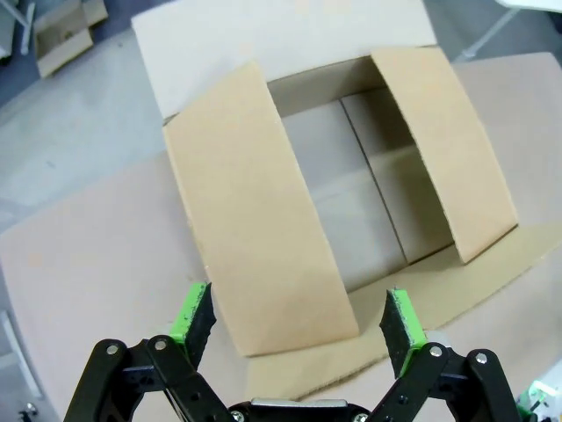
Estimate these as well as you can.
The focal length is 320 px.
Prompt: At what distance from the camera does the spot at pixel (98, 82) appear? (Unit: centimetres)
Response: about 129.9 cm

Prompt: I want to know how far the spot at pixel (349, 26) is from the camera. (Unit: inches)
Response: about 12.0 in

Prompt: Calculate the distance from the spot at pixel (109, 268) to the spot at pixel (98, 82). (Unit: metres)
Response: about 1.353 m

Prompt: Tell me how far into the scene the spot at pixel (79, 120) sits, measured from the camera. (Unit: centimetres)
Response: about 127.2 cm

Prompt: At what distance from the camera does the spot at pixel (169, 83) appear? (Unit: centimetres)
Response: about 28.3 cm

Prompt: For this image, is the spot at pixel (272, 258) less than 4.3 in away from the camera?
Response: no

